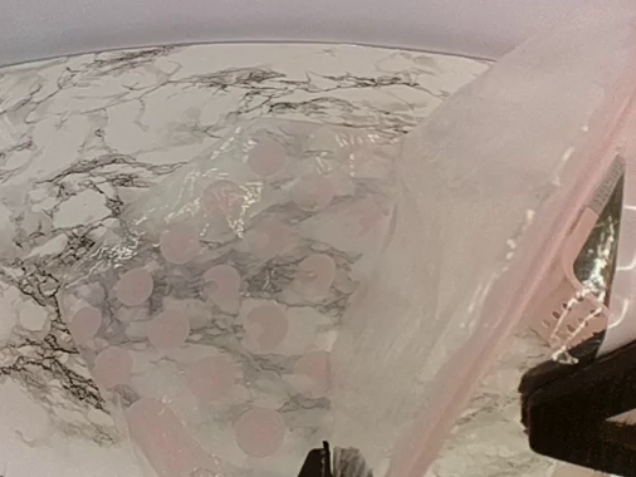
**distance camera the spot at pixel x=319, y=139
Give it in cm.**
roughly 38.1 centimeters

**distance camera the spot at pixel x=605, y=468
Give it in cm.**
roughly 6.6 centimeters

**distance camera the spot at pixel x=537, y=406
Give it in cm.**
roughly 7.2 centimeters

**distance camera the spot at pixel x=259, y=374
Give it in cm.**
roughly 27.3 centimeters

**distance camera the spot at pixel x=197, y=221
Give it in cm.**
roughly 33.3 centimeters

**distance camera the spot at pixel x=321, y=128
Give it in cm.**
roughly 38.9 centimeters

**Is the spot at pixel x=63, y=256 less than 15 centimeters from the camera? Write 1 for yes and 0 for no.**
0

**What is the Euclidean distance between the spot at pixel x=537, y=406 and the spot at pixel x=605, y=468? Give it in cm.**
roughly 2.4 centimeters

